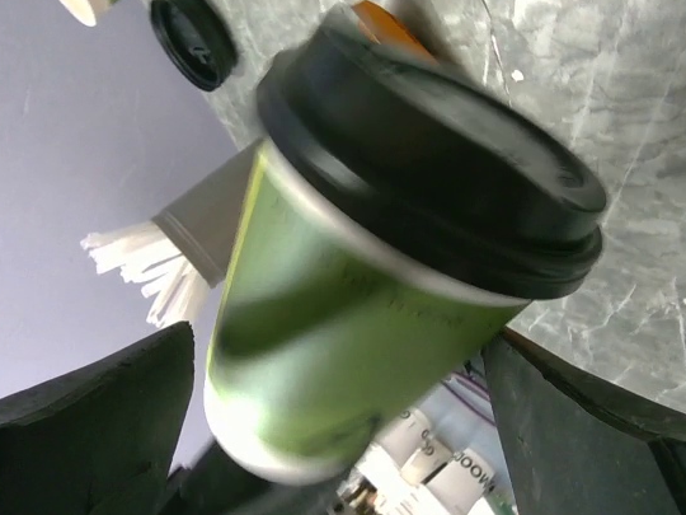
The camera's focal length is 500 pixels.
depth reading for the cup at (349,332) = 10.6 centimetres.
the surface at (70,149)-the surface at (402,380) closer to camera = The surface at (402,380).
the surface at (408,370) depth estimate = 11.5 centimetres.
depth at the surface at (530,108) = 24.1 centimetres.
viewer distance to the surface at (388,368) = 11.4 centimetres.
